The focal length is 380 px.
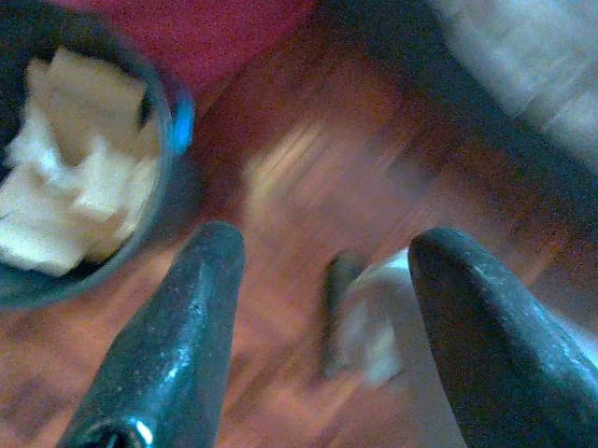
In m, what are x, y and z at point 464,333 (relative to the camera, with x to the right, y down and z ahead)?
(0.033, 0.022, 0.073)

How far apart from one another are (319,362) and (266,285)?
0.507 ft

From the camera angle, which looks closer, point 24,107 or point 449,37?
point 449,37

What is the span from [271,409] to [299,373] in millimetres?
78

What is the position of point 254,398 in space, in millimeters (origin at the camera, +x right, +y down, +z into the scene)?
(-72, 293, 620)

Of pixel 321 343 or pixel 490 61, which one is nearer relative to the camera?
pixel 490 61

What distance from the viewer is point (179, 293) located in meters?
0.066

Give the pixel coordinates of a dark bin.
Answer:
(173, 140)

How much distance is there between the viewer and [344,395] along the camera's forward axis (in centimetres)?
61.5

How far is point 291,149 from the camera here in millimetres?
637

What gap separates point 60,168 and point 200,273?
47.3cm

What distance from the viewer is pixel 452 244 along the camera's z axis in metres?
0.085

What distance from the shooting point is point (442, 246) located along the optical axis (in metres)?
0.087

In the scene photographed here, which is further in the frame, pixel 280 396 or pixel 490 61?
pixel 280 396

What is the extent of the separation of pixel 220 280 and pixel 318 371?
0.596 m

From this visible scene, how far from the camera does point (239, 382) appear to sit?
618 millimetres

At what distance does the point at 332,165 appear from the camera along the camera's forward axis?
64.2 cm

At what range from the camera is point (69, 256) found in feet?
1.469
